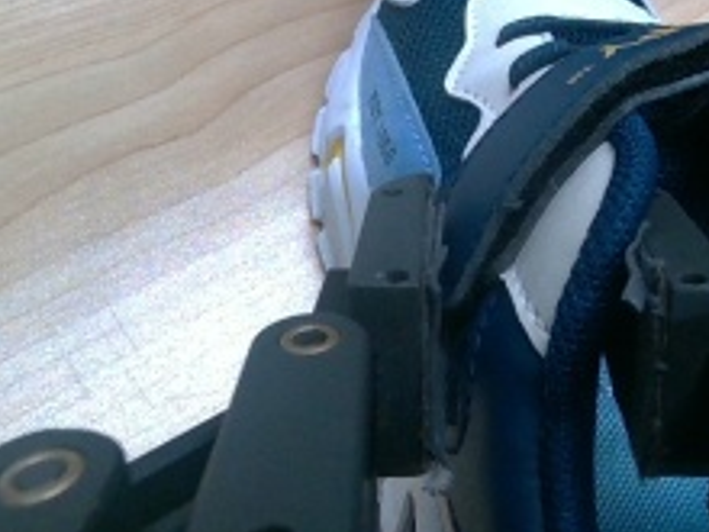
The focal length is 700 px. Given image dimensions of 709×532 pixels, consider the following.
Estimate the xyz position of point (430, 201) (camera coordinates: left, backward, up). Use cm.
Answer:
(-1.1, -10.1, 0.9)

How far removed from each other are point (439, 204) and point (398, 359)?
3.2 centimetres

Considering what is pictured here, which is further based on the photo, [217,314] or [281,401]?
[217,314]

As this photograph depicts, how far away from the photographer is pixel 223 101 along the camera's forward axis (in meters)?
0.185

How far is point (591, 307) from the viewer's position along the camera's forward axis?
0.085m

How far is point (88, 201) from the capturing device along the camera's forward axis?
6.65 inches

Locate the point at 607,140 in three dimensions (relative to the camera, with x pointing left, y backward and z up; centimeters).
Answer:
(-3.4, -8.9, 1.7)

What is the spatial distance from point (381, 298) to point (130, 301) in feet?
0.312

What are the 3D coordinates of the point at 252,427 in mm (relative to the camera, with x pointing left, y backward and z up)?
(9, -66, -14)

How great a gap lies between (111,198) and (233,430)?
11.7cm

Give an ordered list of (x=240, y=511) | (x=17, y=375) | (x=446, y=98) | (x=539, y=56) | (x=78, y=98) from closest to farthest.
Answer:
1. (x=240, y=511)
2. (x=539, y=56)
3. (x=446, y=98)
4. (x=17, y=375)
5. (x=78, y=98)

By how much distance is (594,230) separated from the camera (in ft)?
0.282

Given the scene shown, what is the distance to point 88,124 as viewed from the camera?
0.177 m

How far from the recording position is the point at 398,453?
84 mm

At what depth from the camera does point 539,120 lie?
0.091m

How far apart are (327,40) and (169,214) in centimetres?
6.8

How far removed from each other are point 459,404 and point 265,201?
9.5cm

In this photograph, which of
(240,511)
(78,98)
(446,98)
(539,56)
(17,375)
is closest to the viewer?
(240,511)

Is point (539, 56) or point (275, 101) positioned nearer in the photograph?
point (539, 56)

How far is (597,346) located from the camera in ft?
0.284

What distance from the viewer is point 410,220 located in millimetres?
95

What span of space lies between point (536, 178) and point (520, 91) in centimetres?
2.5

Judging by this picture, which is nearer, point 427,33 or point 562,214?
point 562,214
